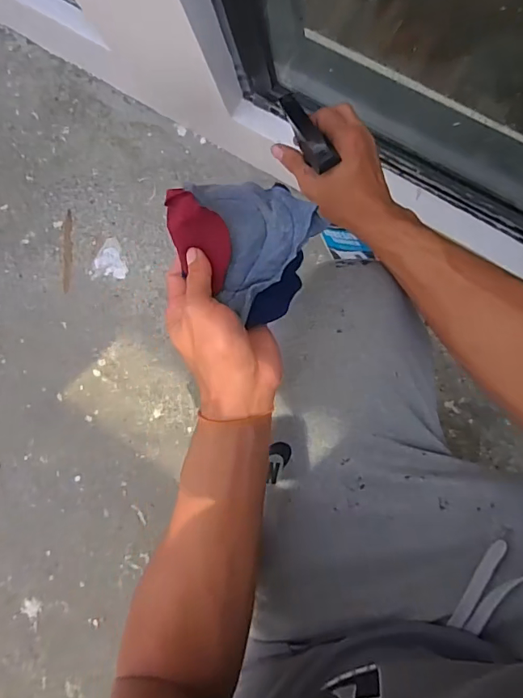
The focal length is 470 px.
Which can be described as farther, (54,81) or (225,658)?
(54,81)

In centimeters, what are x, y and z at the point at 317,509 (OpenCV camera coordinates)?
(4.6, 12.9, 40.6)

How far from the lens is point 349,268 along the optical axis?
41.4 centimetres

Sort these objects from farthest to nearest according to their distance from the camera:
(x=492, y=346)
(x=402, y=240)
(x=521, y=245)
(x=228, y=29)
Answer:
(x=521, y=245) > (x=228, y=29) > (x=402, y=240) > (x=492, y=346)

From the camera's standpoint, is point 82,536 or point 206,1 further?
point 82,536

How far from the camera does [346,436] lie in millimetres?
398

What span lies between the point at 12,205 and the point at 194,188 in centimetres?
61.2

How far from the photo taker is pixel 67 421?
0.82 meters

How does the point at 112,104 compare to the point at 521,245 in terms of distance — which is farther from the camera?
the point at 112,104

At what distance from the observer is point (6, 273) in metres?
0.82

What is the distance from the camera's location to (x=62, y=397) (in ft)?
2.69

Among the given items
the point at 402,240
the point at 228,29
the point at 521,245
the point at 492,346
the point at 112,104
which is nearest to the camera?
the point at 492,346

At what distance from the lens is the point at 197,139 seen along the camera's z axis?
77.1 centimetres

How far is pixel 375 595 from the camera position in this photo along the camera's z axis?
40.0 centimetres

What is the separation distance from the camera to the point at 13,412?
0.83 metres

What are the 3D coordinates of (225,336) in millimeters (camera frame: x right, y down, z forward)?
(-24, -10, 323)

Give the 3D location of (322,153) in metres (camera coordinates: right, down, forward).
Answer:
(0.054, -0.174, 0.397)

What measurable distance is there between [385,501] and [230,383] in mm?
175

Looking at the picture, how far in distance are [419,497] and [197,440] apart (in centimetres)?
19.5

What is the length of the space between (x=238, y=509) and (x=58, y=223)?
673mm

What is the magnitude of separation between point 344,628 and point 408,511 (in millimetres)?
106

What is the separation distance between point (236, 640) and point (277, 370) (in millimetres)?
190

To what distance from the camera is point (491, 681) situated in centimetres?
29.7
